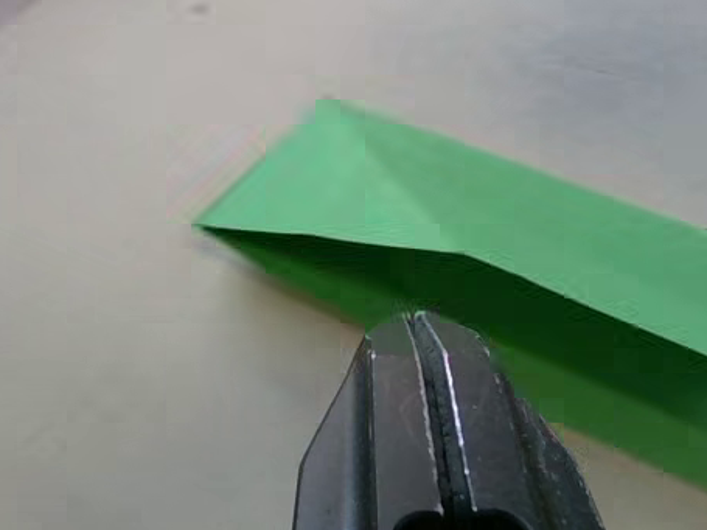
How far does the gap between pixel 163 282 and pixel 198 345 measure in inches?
0.74

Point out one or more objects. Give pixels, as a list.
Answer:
- strip [521, 275]

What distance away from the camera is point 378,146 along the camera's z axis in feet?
0.511

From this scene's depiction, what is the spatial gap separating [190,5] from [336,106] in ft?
0.256

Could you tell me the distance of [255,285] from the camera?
0.131 m

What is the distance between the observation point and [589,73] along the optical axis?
0.600 ft

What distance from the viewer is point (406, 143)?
0.159m

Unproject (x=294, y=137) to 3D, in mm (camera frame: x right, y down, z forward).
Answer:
(-15, -33, 161)

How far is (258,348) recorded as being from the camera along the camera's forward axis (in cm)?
12.2

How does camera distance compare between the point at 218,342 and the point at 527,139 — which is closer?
the point at 218,342

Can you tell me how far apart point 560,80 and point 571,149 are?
1.24 inches

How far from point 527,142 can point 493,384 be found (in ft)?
0.357

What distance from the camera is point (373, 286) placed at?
12.8cm

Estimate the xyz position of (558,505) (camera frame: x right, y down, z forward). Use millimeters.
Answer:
(20, 24, 58)

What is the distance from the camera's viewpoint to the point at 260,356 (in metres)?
0.121

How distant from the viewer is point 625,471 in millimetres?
105

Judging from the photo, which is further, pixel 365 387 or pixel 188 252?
pixel 188 252
